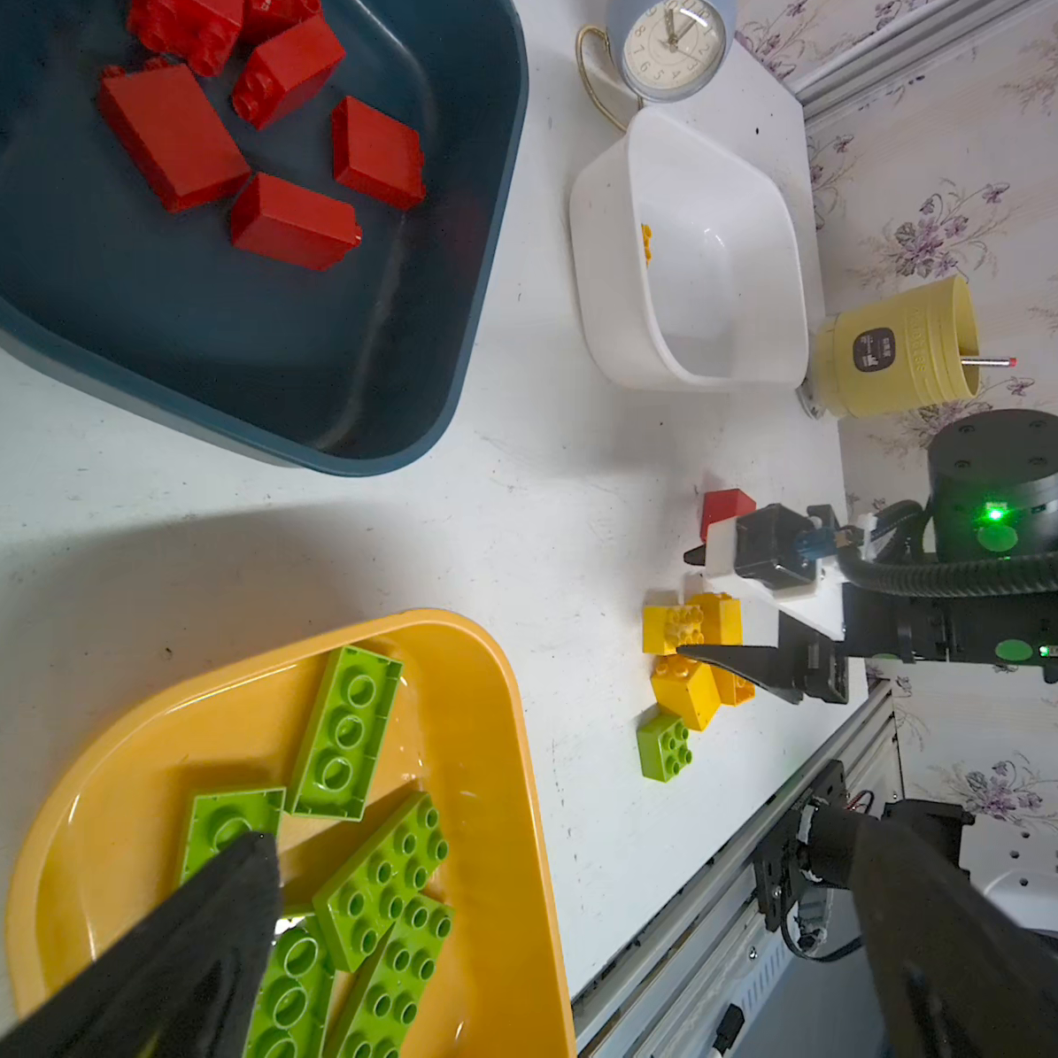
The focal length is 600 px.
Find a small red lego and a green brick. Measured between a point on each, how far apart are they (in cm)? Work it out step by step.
Small red lego: at (293, 226), depth ≈ 23.6 cm
Green brick: at (382, 878), depth ≈ 25.3 cm
Gap across the image ≈ 25.2 cm
Depth gap = 25.3 - 23.6 = 1.7 cm
Distance = √(gap across the image² + depth gap²) = √(25.2² + 1.7²) = 25.3 cm
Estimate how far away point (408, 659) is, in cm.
28.0
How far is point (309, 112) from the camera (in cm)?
27.4
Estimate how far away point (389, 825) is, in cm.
26.7
